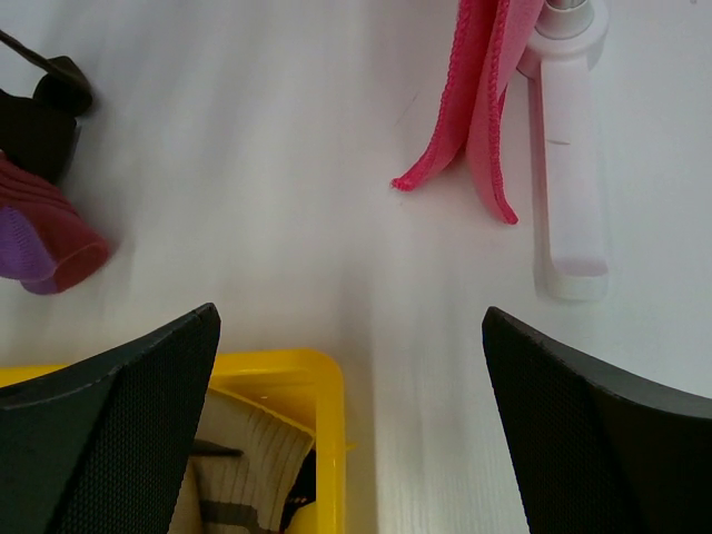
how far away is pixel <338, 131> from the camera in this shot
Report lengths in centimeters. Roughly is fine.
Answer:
33 cm
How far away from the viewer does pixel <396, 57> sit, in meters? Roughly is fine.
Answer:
0.34 m
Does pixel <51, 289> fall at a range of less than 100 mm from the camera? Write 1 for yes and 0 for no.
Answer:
0
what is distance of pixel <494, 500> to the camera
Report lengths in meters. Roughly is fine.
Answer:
0.23 m
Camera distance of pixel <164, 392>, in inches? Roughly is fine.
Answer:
4 in
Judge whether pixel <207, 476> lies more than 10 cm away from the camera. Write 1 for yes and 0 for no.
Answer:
1
